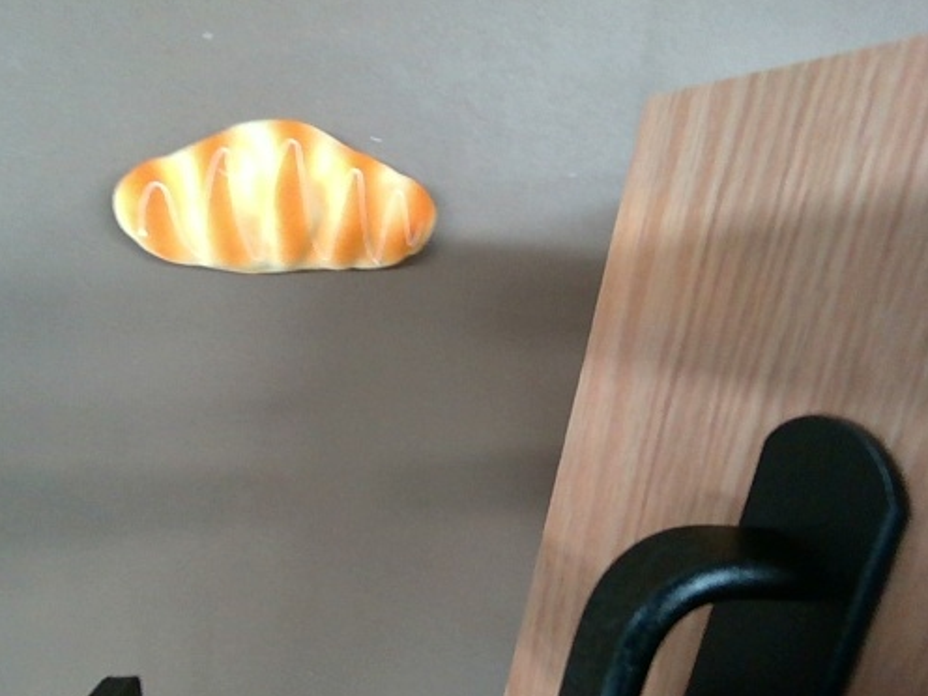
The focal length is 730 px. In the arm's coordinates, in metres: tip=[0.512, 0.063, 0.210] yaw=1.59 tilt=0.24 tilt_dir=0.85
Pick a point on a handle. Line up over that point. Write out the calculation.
Handle: pixel (648, 607)
Spot straight below the gripper: (302, 391)
Gap right in the image ≈ 0.043 m
Gap up in the image ≈ 0.036 m (as if seen from straight overhead; perspective puts the point's pixel below the landing spot)
Image right, in the arm's axes = (cos(yaw), sin(yaw)) = (cos(1.59), sin(1.59)) = (-0.019, 1.000)
Image up, in the arm's axes = (-sin(yaw), cos(yaw)) = (-1.000, -0.019)
Move = gap right · image right + gap up · image up = 0.043 · (-0.019, 1.000) + 0.036 · (-1.000, -0.019) = (-0.037, 0.042) m
Goal = tip + move = (0.512, 0.063) + (-0.037, 0.042) = (0.475, 0.105) m
Length of the move = √((-0.037)² + 0.042²) = 0.056 m
Lined up to begin with (within 0.02 m)? 0.056 ≥ 0.02, so no
